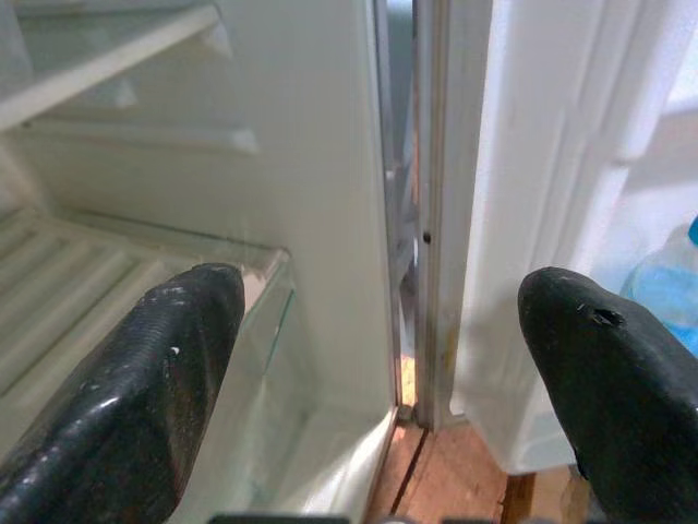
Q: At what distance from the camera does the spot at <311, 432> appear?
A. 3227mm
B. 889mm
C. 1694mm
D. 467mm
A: D
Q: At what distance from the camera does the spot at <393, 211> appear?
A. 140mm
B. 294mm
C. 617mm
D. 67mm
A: B
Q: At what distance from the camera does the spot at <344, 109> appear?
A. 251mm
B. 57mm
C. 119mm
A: A
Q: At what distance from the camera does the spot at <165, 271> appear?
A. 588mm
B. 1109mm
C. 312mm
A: C
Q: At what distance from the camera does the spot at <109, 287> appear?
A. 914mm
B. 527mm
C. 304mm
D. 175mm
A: C
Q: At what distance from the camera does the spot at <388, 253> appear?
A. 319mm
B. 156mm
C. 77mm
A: A
